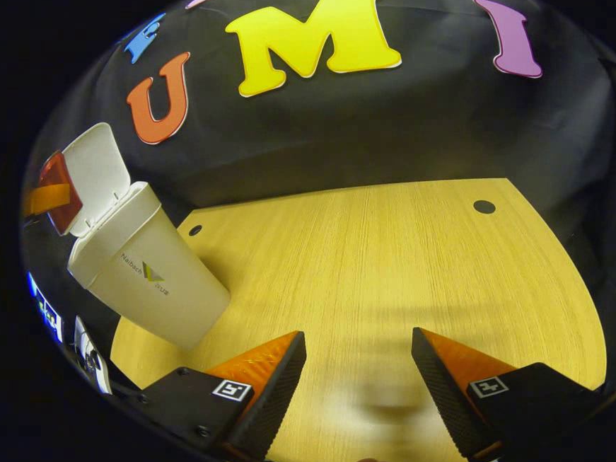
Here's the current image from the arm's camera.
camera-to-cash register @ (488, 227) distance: No cash register in view
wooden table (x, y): (386, 269)
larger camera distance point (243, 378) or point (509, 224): Point (509, 224)
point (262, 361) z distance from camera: 0.109m
